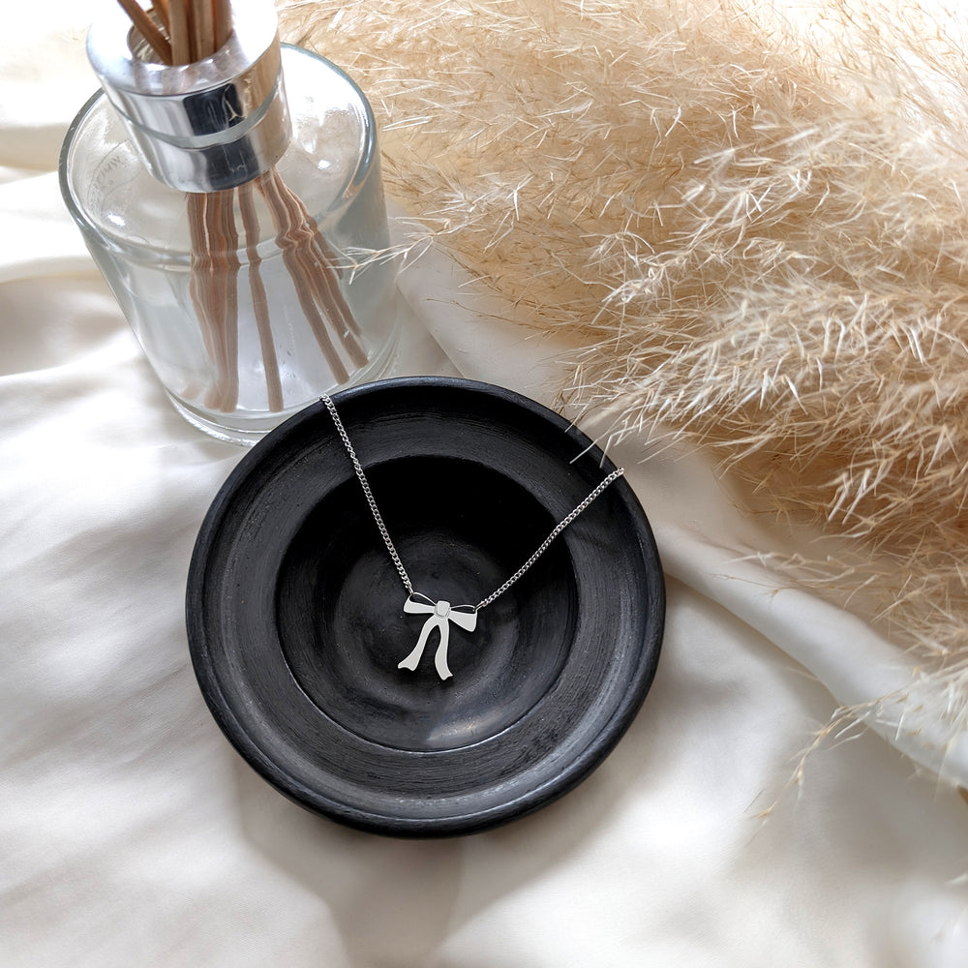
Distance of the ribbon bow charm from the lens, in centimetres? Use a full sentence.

The distance between the lens and the ribbon bow charm is 33.2cm.

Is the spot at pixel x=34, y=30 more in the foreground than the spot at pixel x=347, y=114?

no

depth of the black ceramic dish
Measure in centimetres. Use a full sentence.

The distance between the lens and the black ceramic dish is 34.5cm.

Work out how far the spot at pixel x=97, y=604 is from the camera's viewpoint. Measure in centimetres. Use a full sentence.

Looking through the camera, the spot at pixel x=97, y=604 is about 34.2cm away.

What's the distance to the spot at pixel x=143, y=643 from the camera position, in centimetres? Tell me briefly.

The depth of the spot at pixel x=143, y=643 is 33.9cm.

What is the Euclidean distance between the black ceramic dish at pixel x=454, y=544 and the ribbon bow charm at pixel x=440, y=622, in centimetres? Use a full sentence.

Between the black ceramic dish at pixel x=454, y=544 and the ribbon bow charm at pixel x=440, y=622, the distance is 2.2cm.

